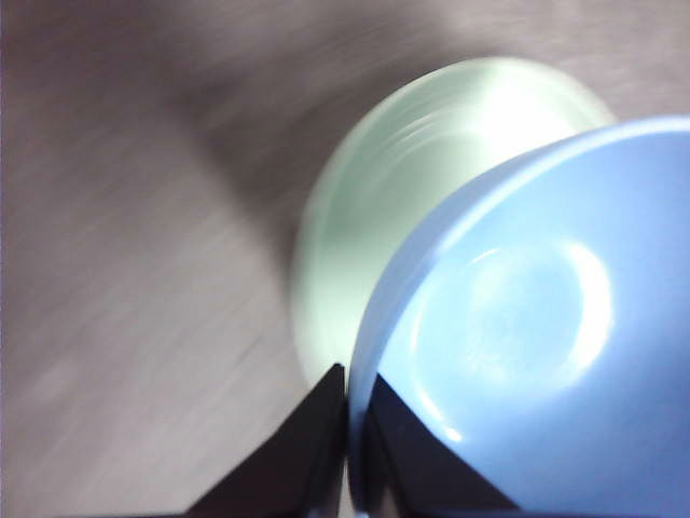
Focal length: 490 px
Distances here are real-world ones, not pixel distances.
The distance of pixel (106,435) from pixel (415,256) is about 186mm.
Between pixel (539,441) and pixel (132,83), the distance is 213mm.
Seen from the camera, of pixel (598,77) and pixel (579,158) the further one is pixel (598,77).
